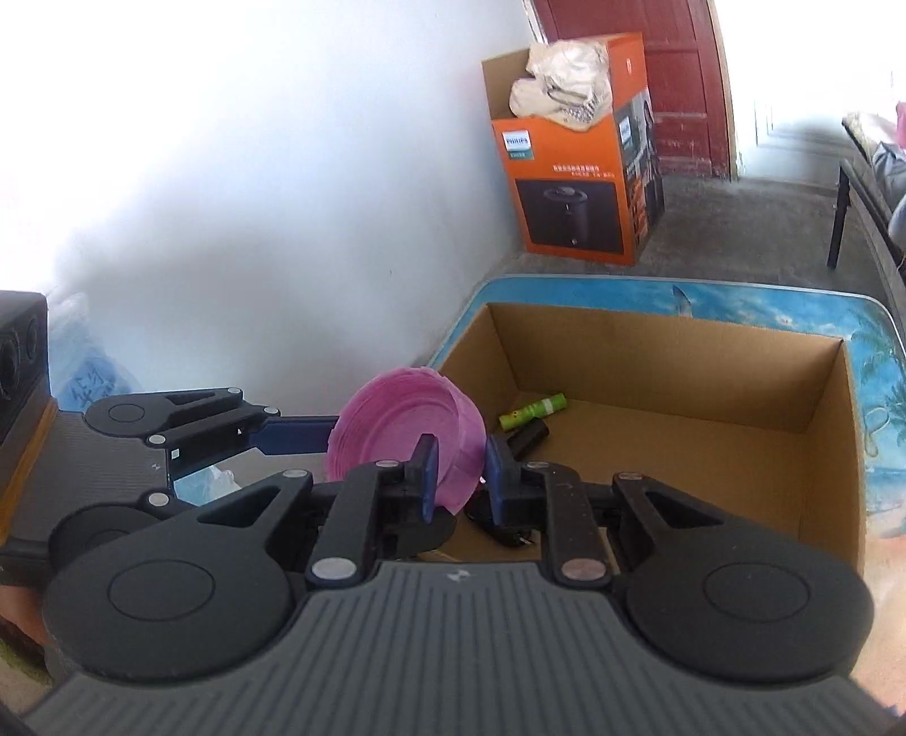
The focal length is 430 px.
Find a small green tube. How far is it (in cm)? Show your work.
Pixel: (533, 412)
Endpoints: (500, 424), (566, 399)
Size in the image = √((566 - 500)² + (424 - 399)²) = 71 px
Physical size ≈ 6.7 cm
Distance from the camera = focal length × physical size / size in the image = 430 × 6.7 / 71 = 40.6 cm
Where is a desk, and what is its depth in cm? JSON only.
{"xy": [736, 292], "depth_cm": 44.6}
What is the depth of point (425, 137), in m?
1.14
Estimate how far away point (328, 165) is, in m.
0.91
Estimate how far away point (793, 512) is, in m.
0.24
